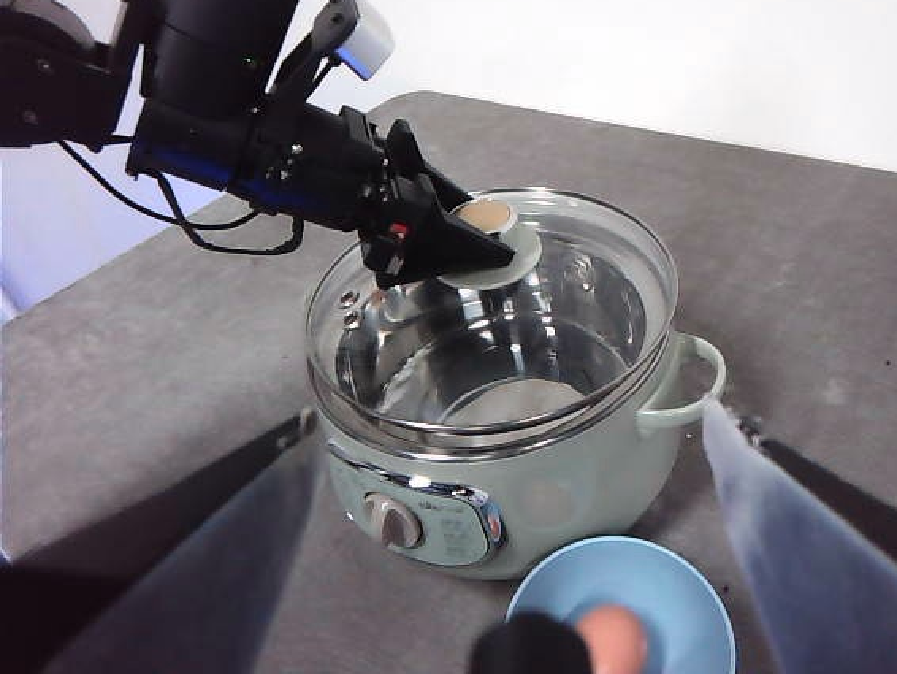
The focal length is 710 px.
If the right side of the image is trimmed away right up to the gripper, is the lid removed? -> no
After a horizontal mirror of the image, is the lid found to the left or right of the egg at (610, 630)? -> right
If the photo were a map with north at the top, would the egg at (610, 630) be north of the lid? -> no
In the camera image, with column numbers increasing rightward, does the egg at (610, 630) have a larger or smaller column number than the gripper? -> larger
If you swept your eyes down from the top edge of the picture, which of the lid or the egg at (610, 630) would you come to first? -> the lid
